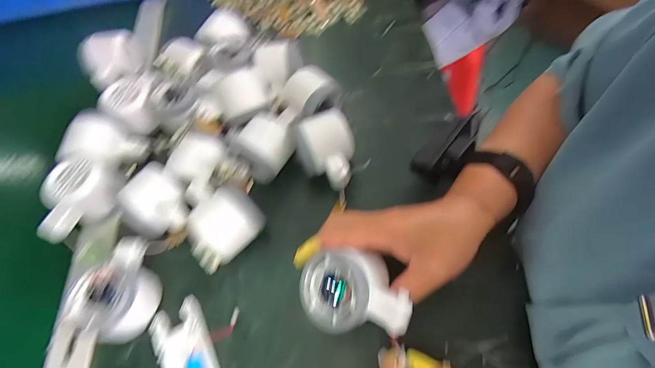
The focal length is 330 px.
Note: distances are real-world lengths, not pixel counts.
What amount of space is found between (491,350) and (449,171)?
15.5cm

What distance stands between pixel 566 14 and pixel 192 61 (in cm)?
142.5

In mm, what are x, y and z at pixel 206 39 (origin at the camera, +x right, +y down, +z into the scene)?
(-164, -196, 446)

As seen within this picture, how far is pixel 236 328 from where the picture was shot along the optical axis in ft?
0.998

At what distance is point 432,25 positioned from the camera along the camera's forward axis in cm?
70.5

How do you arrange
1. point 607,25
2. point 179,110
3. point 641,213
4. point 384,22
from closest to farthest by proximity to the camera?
point 641,213, point 607,25, point 179,110, point 384,22

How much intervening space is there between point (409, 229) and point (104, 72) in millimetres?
424

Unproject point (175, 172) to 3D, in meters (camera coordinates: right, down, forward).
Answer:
(-0.156, -0.012, 0.338)

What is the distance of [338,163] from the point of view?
33.0cm

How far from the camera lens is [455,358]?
10.94 inches

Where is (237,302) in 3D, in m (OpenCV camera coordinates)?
(-0.086, 0.113, 0.316)

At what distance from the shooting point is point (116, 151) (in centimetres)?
37.6

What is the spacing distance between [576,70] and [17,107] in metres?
0.916

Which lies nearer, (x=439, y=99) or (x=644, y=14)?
(x=644, y=14)

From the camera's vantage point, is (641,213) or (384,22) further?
(384,22)

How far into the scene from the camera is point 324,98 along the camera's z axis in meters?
0.371

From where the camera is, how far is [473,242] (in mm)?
262

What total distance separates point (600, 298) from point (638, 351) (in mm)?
35

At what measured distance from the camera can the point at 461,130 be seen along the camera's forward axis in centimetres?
31.9

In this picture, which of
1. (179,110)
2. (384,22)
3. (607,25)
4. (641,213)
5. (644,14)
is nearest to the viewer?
(641,213)

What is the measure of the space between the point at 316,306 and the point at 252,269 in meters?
0.095

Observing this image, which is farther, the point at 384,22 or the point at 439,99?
the point at 384,22

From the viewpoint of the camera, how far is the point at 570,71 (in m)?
0.291
